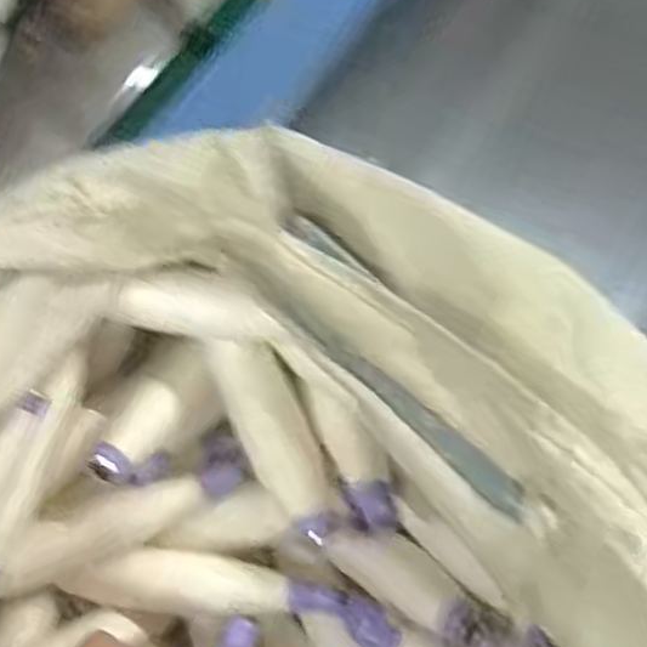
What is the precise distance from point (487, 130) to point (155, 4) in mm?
608

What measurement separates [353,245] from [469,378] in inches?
3.93

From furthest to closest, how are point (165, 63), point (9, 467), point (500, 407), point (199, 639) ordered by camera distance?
point (165, 63)
point (199, 639)
point (9, 467)
point (500, 407)

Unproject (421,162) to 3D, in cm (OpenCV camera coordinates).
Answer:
(14.8, -25.8, 152.7)

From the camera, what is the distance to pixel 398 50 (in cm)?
150.9

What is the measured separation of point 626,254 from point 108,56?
2.630 feet

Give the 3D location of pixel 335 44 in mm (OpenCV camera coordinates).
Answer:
(10, -402, 1353)

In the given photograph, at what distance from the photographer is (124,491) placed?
1.824ft

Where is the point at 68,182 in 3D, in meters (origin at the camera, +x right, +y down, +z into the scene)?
(-0.138, -0.076, 0.481)

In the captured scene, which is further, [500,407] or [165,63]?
[165,63]

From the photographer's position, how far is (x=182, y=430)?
1.843ft

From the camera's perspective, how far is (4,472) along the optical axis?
497 mm

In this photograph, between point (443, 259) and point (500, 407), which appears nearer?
point (500, 407)

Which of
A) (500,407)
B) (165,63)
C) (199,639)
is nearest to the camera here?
(500,407)

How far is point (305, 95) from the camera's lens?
135.6cm

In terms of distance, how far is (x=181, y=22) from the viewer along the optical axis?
1297 millimetres

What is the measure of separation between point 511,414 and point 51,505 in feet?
0.951

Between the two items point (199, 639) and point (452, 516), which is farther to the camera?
point (199, 639)

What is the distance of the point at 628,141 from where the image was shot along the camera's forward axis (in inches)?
64.78

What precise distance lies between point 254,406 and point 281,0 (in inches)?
35.61

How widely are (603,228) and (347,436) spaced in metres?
1.089

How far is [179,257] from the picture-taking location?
1.683ft

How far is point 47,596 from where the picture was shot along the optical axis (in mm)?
591
